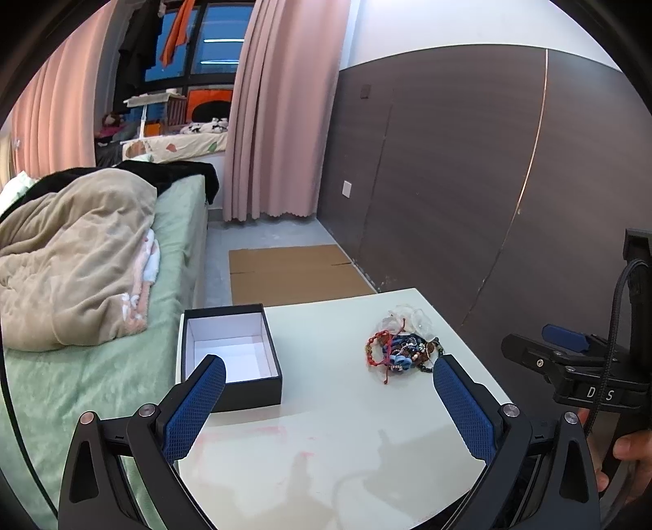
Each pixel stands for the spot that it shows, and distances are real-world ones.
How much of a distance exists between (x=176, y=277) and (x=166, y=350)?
198 mm

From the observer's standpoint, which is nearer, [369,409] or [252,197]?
[369,409]

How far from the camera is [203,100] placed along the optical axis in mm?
1630

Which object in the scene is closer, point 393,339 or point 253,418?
point 253,418

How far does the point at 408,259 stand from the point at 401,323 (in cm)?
72.2

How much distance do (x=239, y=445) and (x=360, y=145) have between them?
142.2 cm

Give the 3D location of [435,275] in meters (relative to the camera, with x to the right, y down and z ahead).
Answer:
(0.400, -0.030, 0.876)

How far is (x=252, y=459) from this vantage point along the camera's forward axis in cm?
20.2

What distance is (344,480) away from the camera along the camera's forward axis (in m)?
0.20

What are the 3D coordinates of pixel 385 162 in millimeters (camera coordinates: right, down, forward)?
(274, -572, 1072)

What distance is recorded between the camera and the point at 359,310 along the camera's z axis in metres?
0.42

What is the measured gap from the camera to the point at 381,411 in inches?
10.80

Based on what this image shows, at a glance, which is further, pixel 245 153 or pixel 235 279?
pixel 245 153

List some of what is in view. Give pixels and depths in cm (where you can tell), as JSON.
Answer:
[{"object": "green bed", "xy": [102, 367]}, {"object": "open black box", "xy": [230, 357], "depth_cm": 30.1}]

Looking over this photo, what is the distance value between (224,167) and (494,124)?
1457 millimetres

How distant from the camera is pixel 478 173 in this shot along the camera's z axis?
635 millimetres

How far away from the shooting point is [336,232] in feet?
5.34

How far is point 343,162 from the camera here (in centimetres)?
143.7
